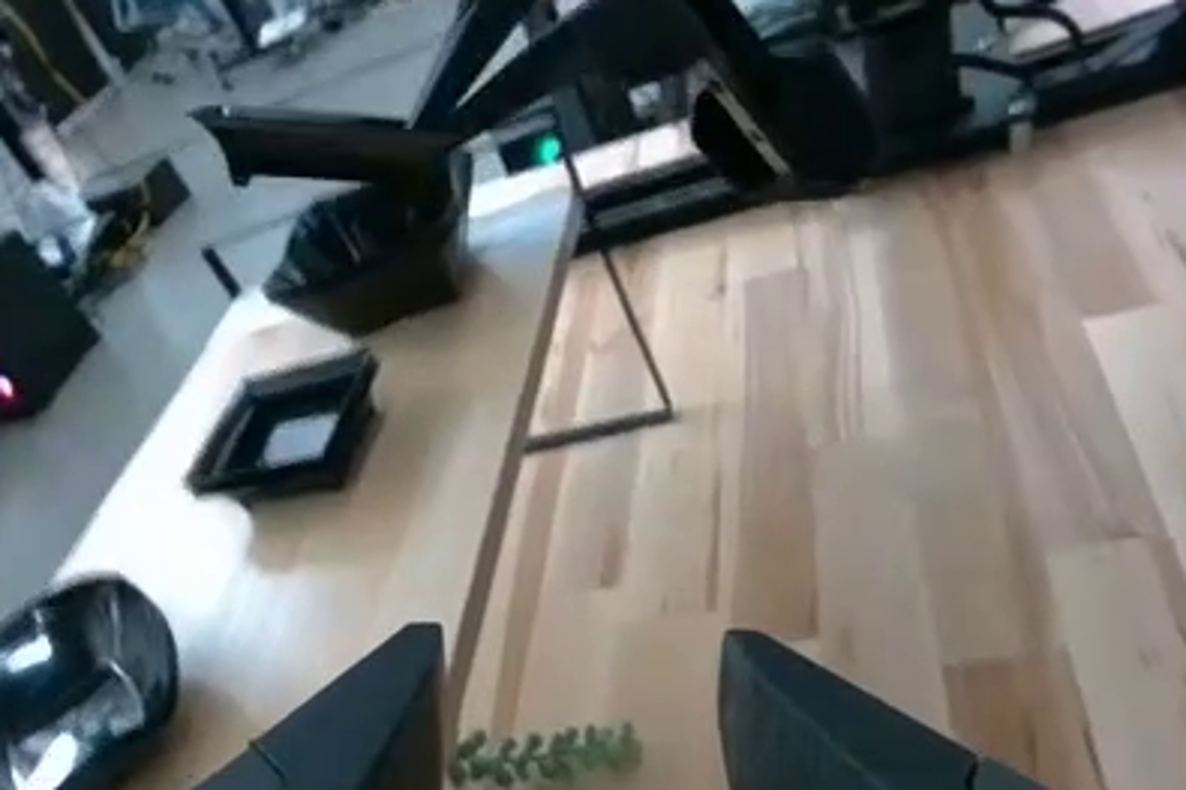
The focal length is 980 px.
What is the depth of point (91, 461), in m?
2.833
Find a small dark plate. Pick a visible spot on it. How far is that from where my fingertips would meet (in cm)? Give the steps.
Where the fingertips would meet: pixel (601, 681), depth ~ 11.0 cm
Small dark plate: pixel (286, 440), depth ~ 36.5 cm
Forward = object depth - fingertip depth = 36.5 - 11.0 = 25.5 cm
Right of the fingertips ~ -9.4 cm
Down from the fingertips ~ -4.6 cm
Straight-line distance = sqrt(forward**2 + right**2 + down**2) = sqrt(25.5**2 + (-9.4)**2 + (-4.6)**2) = 27.6 cm
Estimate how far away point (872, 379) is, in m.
0.516
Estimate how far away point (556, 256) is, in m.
0.431
